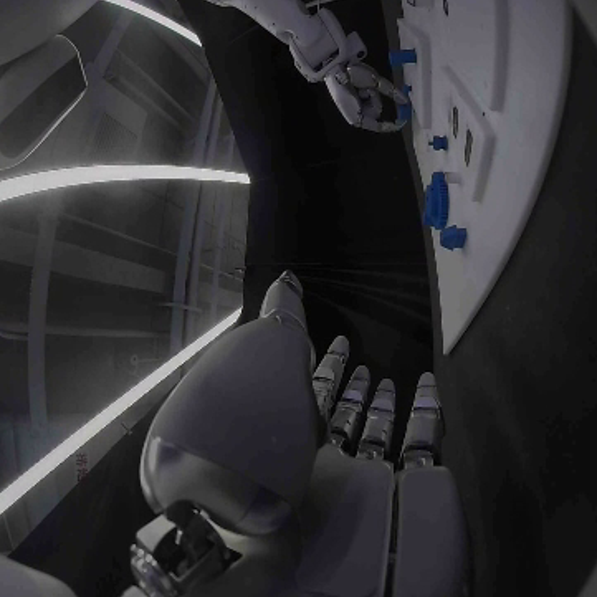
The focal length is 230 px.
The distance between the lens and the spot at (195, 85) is 2.46 meters.
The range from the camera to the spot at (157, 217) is 2.09 meters.
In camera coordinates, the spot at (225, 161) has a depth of 2.94 meters.
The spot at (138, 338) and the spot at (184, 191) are 1.47 meters apart.
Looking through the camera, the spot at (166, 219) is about 2.19 meters away.
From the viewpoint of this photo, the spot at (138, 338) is 1.89 meters away.
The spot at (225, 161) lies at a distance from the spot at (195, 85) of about 1.04 meters.
